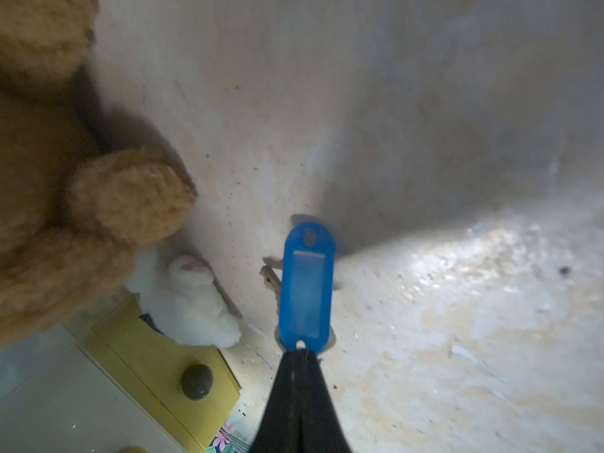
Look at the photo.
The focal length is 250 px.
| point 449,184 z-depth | 7.0 centimetres. |
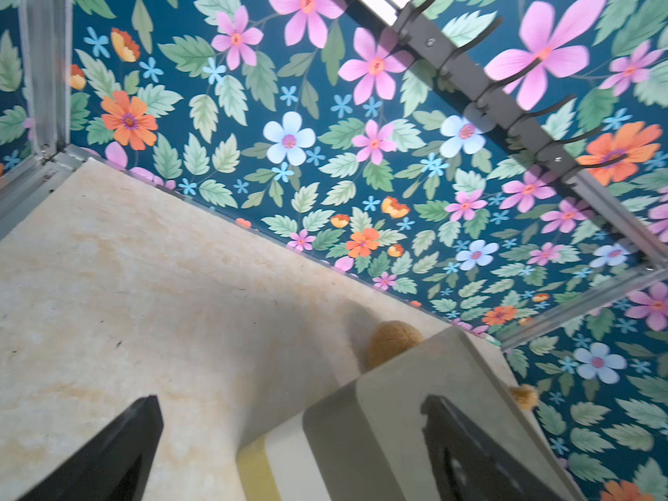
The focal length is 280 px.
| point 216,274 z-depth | 43.8 centimetres. |
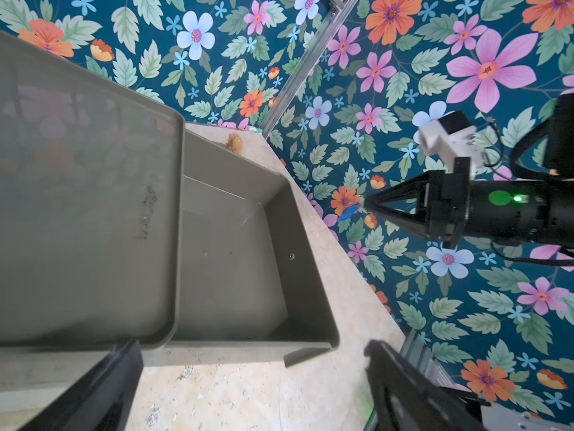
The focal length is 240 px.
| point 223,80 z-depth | 62.8 centimetres. |
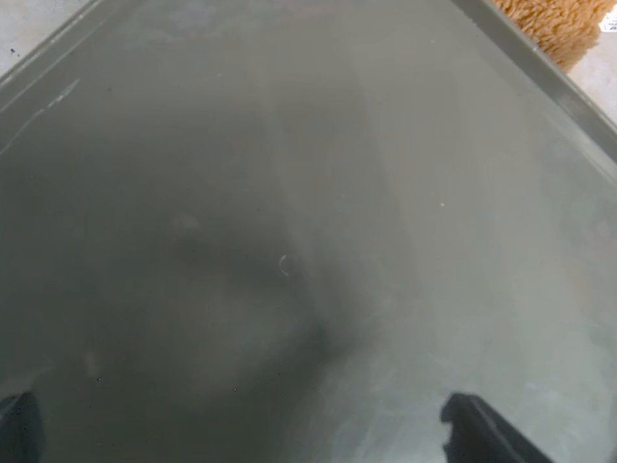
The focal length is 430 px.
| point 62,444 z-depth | 10.4 centimetres. |
